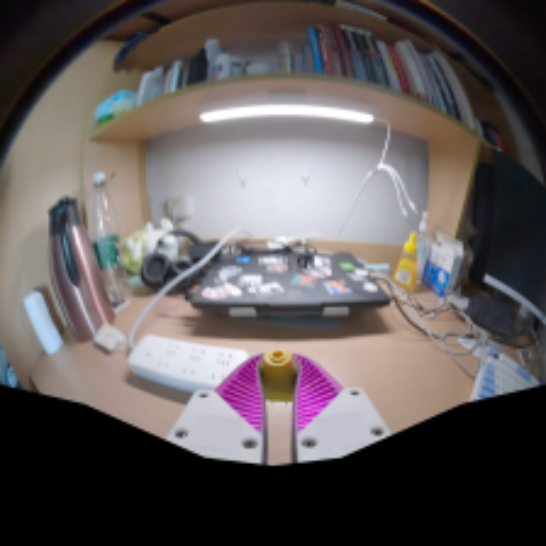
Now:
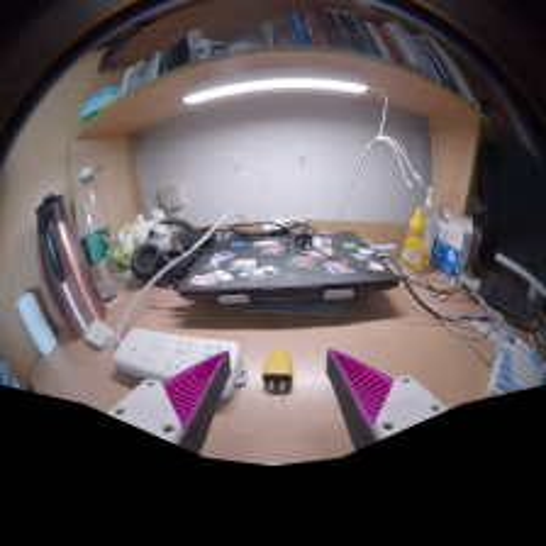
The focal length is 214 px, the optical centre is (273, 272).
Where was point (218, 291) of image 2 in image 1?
[228, 304]
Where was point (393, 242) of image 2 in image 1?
[387, 262]
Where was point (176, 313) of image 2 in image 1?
[186, 322]
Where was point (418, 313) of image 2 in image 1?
[406, 330]
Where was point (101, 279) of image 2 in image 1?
[109, 283]
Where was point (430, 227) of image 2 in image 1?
[422, 250]
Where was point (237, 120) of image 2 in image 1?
[246, 137]
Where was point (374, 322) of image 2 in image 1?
[366, 337]
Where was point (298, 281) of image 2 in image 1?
[301, 299]
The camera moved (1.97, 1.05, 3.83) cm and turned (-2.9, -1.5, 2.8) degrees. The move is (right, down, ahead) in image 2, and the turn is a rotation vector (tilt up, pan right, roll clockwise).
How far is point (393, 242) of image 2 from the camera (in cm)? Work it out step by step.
Same point in image 1: (387, 262)
Lens distortion: too large to triangulate
Estimated depth ~ 55.1 cm
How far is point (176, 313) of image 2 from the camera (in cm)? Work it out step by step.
Same point in image 1: (186, 322)
Lens distortion: too large to triangulate
Estimated depth ~ 35.1 cm
